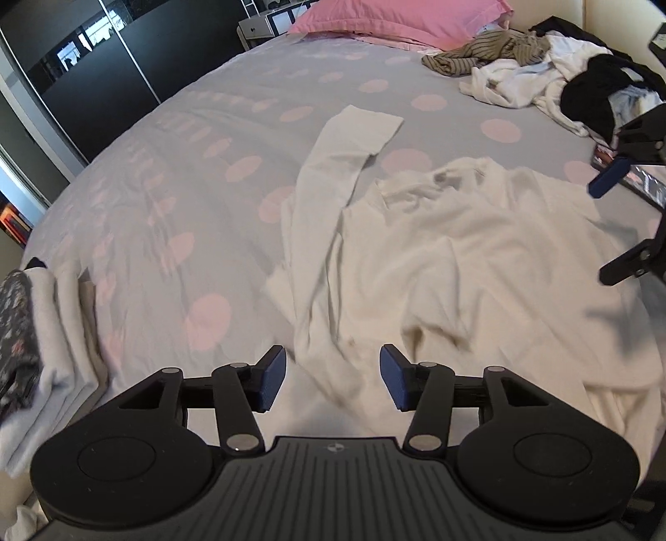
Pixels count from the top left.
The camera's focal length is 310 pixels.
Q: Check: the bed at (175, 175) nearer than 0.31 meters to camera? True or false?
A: false
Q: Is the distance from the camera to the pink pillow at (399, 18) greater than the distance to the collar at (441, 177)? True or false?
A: true
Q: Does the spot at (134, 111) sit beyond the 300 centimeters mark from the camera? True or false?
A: false
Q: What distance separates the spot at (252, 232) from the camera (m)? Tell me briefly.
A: In camera coordinates, the spot at (252, 232) has a depth of 0.394 meters.
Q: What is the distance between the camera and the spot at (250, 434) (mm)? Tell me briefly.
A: The camera is separated from the spot at (250, 434) by 62 millimeters.
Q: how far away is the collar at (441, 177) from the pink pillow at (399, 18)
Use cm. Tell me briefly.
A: distance from the pink pillow at (399, 18) to the collar at (441, 177) is roughly 71.5 centimeters
